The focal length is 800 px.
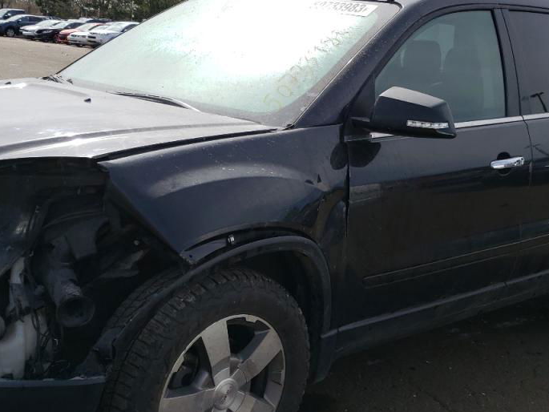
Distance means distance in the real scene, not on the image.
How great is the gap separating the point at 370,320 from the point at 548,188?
1.27 meters

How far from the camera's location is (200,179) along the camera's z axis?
257 cm

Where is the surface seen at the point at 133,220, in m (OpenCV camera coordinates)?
(-0.43, 0.04, 2.44)

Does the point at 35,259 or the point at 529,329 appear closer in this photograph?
the point at 35,259

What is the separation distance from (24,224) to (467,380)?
101 inches

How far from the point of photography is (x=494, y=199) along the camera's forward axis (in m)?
3.65

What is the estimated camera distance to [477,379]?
417cm

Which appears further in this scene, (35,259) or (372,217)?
(372,217)

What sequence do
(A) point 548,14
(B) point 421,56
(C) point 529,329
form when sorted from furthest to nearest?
(C) point 529,329
(A) point 548,14
(B) point 421,56

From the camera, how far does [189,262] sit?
2452 mm

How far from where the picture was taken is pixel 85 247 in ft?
8.40

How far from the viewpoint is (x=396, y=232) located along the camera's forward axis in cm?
324

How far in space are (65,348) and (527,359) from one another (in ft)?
9.62

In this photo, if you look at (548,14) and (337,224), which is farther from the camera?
(548,14)

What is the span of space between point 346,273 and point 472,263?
83cm

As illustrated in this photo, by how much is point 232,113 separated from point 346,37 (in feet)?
1.98

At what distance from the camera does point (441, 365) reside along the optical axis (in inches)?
169

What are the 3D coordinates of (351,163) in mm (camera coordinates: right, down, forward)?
(288, -160, 3049)

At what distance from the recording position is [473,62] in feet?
12.3

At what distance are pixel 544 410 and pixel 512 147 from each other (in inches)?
50.4

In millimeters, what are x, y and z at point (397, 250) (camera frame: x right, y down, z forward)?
(495, 181, 3267)

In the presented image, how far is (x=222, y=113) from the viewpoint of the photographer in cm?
311

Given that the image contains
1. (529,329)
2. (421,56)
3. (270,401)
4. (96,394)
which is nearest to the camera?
(96,394)
